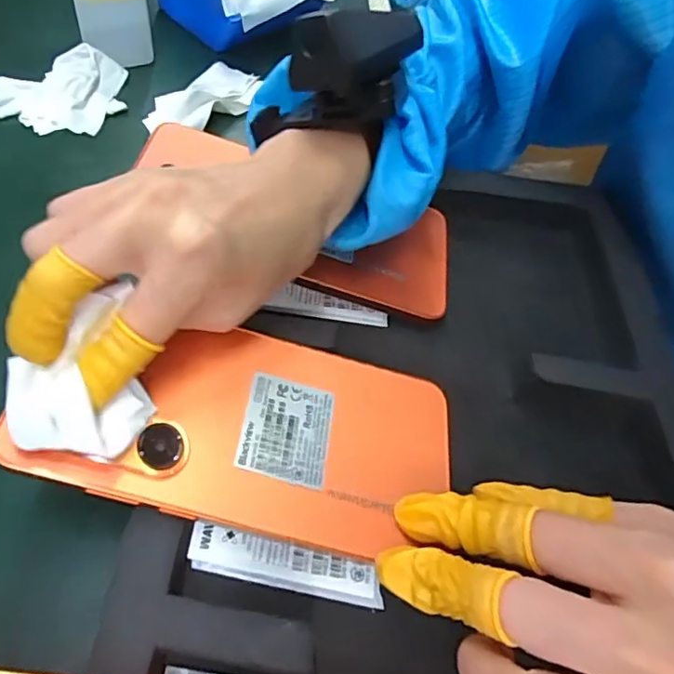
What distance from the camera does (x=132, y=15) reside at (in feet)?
1.175

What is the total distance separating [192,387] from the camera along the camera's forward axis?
0.223m

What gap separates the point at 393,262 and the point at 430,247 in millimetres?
25

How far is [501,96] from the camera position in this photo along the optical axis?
0.994ft

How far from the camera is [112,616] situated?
7.52 inches

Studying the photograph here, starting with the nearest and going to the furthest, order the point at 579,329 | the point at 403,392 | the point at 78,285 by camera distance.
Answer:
1. the point at 78,285
2. the point at 403,392
3. the point at 579,329

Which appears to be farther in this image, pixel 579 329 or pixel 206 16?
pixel 206 16

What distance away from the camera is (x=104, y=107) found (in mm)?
358

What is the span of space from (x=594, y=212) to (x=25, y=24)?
480 millimetres

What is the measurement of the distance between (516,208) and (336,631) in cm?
23.1

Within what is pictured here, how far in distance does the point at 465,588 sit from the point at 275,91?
0.731 feet

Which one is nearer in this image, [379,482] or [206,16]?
[379,482]

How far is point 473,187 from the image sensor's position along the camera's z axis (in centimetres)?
32.1

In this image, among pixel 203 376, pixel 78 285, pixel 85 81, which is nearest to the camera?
pixel 78 285

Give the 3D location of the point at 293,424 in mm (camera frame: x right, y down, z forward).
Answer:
(-19, 33, 231)

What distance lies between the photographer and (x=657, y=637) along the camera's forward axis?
0.168 meters

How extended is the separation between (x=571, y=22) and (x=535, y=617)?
251 mm

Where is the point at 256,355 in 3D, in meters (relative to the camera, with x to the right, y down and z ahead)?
(-0.036, 0.007, 0.240)

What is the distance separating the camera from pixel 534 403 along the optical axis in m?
0.279

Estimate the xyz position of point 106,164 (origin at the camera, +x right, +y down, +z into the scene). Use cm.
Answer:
(-15.4, -11.5, 34.4)

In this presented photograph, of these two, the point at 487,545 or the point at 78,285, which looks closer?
the point at 78,285

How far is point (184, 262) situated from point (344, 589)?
0.135 meters

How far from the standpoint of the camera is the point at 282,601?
220mm
